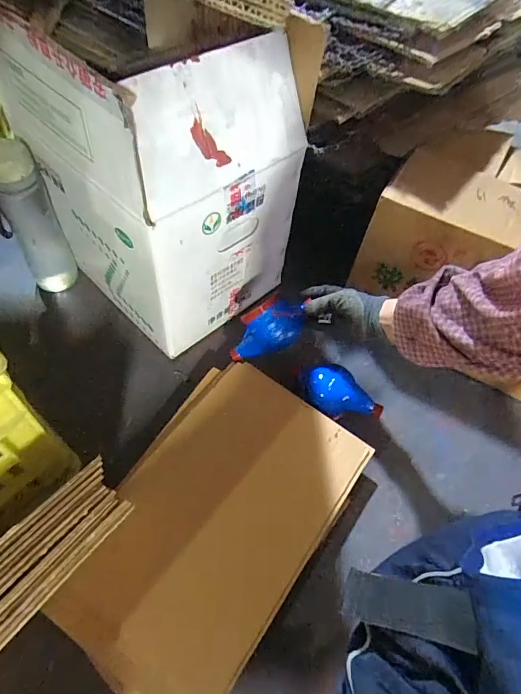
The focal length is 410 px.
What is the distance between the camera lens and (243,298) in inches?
31.26

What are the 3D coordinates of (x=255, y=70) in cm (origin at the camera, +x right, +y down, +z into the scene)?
(-0.7, -34.7, 51.5)

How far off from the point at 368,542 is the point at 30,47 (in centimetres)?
77.0

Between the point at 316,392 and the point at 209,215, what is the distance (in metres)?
0.329

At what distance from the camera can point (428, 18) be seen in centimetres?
55.5

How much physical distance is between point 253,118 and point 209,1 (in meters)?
0.340

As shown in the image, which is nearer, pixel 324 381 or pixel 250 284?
pixel 324 381

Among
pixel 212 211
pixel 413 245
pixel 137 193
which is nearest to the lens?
pixel 137 193

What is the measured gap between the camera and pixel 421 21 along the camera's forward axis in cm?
55.1

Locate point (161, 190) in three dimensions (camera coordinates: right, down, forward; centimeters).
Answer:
(-12.0, -18.8, 49.1)

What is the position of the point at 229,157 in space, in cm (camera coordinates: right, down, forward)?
(-4.2, -25.0, 54.0)

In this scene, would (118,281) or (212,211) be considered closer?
(212,211)

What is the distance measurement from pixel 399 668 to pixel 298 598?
13.58 inches

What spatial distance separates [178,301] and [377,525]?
0.463 meters

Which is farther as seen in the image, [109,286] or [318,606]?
[109,286]

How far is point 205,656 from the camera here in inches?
18.42

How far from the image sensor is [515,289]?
30.6cm

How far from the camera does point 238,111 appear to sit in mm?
532

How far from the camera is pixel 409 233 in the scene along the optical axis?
2.106 ft

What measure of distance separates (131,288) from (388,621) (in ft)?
1.859

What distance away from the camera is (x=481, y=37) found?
599mm

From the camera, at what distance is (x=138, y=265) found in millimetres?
591

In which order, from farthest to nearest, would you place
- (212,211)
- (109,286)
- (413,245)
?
(109,286)
(413,245)
(212,211)
